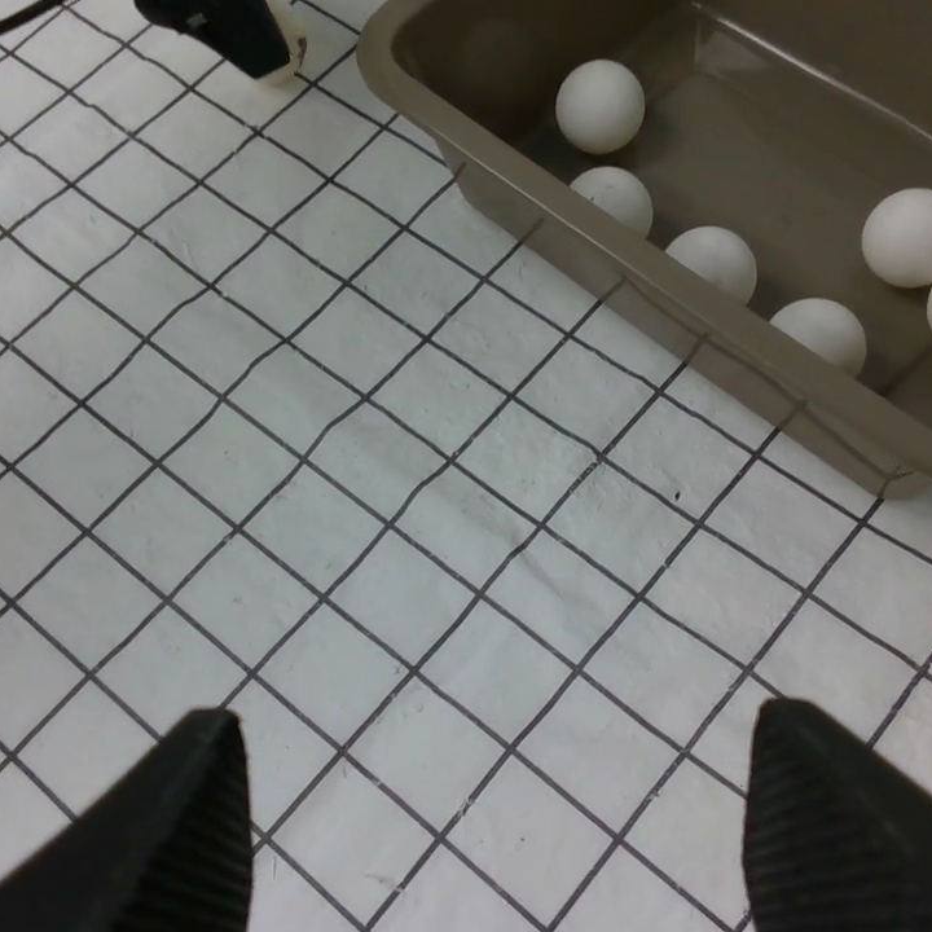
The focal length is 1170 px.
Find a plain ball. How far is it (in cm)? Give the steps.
Pixel: (599, 105)
Edges: (568, 139), (634, 73)
Span in the image = √((634 - 568)² + (139 - 73)²) = 93 px
Physical span ≈ 4.0 cm
Depth = focal length × physical span / span in the image = 1170 × 4.0 / 93 = 50.3 cm
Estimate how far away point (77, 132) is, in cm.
57.4
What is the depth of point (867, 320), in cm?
49.7
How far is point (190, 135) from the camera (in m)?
0.57
